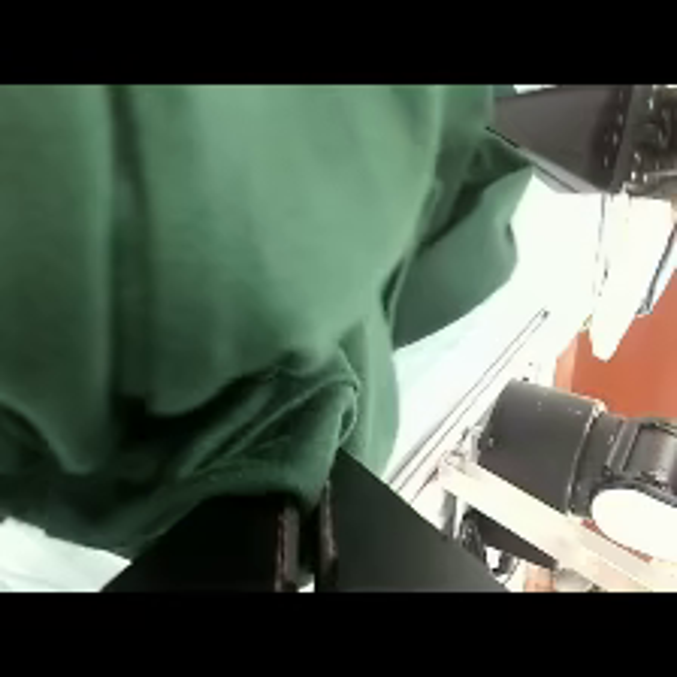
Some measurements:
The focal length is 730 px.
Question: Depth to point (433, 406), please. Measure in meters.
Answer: 0.492 m

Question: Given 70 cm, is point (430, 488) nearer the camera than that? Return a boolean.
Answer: True

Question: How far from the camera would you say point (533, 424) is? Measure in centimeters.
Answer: 58.6 cm

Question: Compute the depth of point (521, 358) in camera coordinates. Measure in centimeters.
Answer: 66.8 cm

